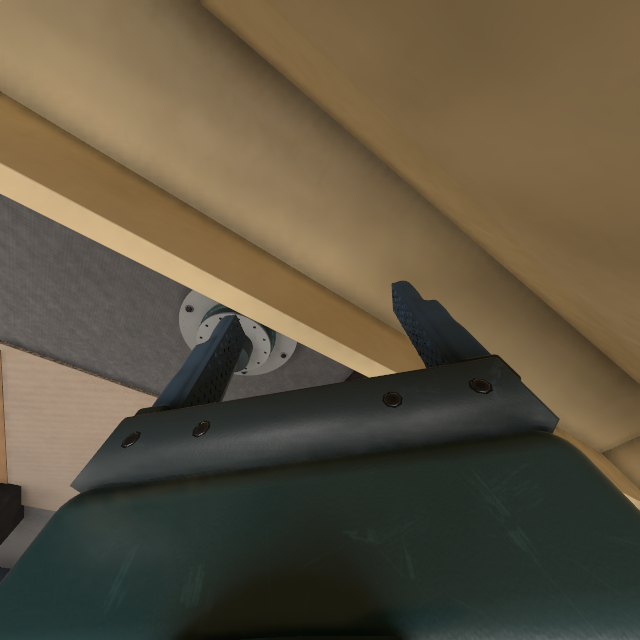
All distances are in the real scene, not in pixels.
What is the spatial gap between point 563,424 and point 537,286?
55.6 cm

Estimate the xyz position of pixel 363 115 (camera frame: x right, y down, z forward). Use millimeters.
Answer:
(42, -198, 227)

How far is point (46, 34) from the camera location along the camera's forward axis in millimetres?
264

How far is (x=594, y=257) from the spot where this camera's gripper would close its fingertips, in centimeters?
19.0

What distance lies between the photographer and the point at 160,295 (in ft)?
2.433

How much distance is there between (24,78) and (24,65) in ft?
0.043

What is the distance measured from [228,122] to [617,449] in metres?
1.283

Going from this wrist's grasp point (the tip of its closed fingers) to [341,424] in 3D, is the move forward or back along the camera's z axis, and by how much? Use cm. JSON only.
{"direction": "back", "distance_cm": 9.8}

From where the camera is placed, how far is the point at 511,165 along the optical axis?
0.128 m

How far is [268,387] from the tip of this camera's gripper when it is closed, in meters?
0.882

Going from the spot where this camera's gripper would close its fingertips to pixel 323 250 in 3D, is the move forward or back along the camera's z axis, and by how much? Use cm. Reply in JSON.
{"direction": "forward", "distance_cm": 24.2}

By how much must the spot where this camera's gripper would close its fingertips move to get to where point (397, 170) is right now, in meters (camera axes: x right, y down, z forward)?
(0.110, -0.200, 0.169)

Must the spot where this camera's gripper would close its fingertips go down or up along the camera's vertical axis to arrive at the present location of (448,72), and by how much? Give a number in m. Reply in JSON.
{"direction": "up", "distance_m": 0.100}

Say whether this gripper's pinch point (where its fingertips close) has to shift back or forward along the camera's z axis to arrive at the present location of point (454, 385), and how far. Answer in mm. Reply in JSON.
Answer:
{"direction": "back", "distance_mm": 95}

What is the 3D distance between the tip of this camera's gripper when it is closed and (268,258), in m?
0.254

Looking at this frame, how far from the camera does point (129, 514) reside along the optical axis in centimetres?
4.7

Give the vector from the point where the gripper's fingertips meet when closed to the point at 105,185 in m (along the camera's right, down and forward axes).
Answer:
(-0.236, -0.145, 0.109)

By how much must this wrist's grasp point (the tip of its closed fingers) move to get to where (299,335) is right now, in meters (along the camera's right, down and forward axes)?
(-0.022, 0.024, 0.137)

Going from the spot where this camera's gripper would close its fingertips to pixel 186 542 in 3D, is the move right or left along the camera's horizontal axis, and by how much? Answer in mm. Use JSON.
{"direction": "left", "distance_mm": 20}

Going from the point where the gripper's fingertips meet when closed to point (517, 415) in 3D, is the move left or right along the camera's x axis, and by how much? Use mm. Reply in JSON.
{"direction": "right", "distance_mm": 44}
